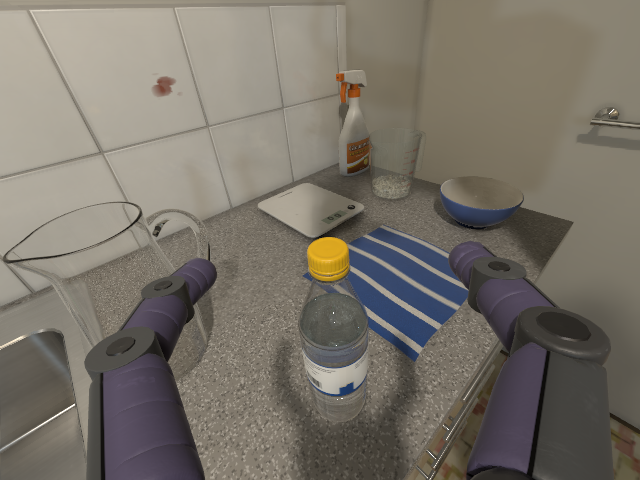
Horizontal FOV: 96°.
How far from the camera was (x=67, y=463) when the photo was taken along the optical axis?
0.45m

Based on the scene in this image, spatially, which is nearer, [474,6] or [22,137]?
[22,137]

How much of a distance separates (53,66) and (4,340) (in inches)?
16.69

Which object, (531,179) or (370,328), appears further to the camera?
(531,179)

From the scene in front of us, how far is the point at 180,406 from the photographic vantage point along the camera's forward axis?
2.75 inches

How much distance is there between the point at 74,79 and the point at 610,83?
1169 millimetres

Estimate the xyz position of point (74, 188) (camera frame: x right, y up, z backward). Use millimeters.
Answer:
(-434, 91, -505)

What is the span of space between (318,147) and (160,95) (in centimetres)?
43.3

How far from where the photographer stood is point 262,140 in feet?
2.36

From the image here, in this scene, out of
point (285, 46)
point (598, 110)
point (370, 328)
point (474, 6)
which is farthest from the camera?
point (474, 6)

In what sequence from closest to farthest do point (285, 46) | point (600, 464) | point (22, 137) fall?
point (600, 464), point (22, 137), point (285, 46)

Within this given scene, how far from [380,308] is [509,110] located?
2.839 feet

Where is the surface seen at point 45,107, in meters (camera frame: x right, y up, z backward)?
(-0.426, 0.206, -0.444)

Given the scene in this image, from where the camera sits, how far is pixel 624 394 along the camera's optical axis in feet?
3.37

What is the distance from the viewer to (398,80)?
99.2 centimetres

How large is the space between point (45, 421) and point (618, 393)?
167.6 centimetres

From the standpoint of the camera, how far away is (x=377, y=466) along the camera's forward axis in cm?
27.8

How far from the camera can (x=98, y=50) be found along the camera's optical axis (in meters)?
0.46

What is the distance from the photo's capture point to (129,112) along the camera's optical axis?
0.52 meters

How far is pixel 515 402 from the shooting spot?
0.192 feet

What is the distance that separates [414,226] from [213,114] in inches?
19.44

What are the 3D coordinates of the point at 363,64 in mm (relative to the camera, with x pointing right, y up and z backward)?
(130, 525, -856)

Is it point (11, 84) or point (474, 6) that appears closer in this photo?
point (11, 84)
